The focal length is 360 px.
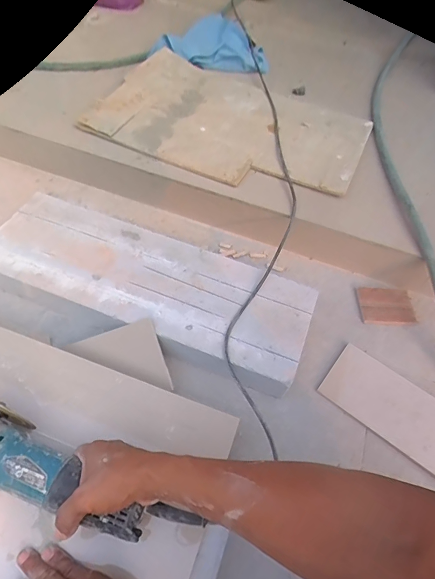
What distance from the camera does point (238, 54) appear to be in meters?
0.992

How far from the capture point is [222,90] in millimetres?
924

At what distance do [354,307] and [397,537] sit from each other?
19.99 inches

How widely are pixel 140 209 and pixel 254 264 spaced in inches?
11.44

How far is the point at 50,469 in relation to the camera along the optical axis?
39.6cm

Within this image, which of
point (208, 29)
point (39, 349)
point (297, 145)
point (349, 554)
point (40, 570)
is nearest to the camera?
point (349, 554)

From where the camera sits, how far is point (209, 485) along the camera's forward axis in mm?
336

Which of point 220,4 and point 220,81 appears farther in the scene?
point 220,4

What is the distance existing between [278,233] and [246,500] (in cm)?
53.6

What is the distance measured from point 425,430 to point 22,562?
0.594 m

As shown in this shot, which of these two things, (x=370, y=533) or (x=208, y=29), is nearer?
(x=370, y=533)

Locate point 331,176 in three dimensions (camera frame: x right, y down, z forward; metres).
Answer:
(0.243, -0.241, 0.764)

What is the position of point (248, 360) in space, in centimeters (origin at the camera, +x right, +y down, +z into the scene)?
(4.9, 11.2, 56.9)

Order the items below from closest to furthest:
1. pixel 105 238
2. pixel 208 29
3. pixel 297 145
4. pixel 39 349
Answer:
1. pixel 39 349
2. pixel 105 238
3. pixel 297 145
4. pixel 208 29

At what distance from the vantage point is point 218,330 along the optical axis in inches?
23.31

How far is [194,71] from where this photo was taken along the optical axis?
0.959 metres

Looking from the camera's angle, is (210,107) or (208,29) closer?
(210,107)

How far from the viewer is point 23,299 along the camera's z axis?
68.0 cm

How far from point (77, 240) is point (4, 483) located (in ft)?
1.369

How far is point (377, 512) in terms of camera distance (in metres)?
0.275

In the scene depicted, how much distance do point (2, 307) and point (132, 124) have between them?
477mm

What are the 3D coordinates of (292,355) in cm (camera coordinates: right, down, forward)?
(12.0, 10.6, 57.8)

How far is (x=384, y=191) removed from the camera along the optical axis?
73.1 cm
